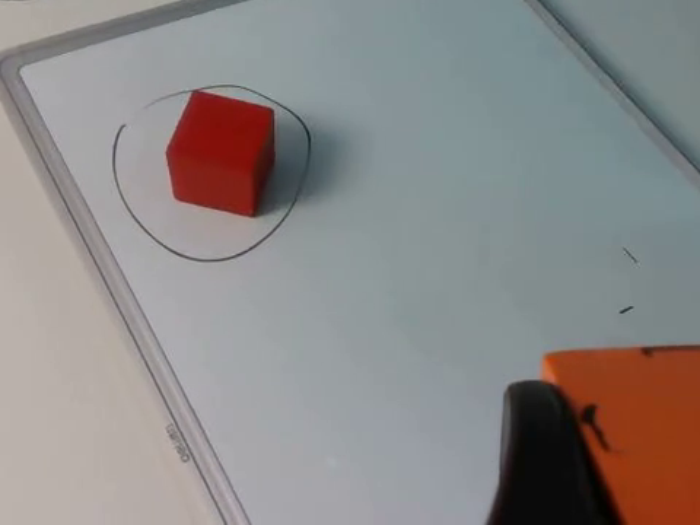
Question: To drag a selection box from the center of the red cube located at (220, 149) to the center of the hand-drawn black circle located at (172, 251) in top-origin pixel coordinates, would the y displacement be positive or negative?
Answer: Positive

Question: If the photo were rotated 180 degrees, which side would the red cube located at (220, 149) end up on, right or left?
Answer: Right

